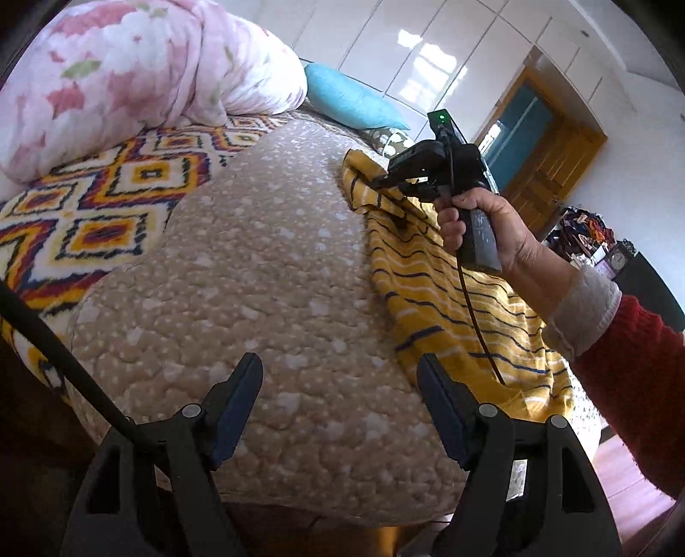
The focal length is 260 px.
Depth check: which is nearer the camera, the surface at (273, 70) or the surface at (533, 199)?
The surface at (273, 70)
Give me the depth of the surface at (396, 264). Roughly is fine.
30 centimeters
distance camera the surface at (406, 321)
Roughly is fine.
20 centimeters
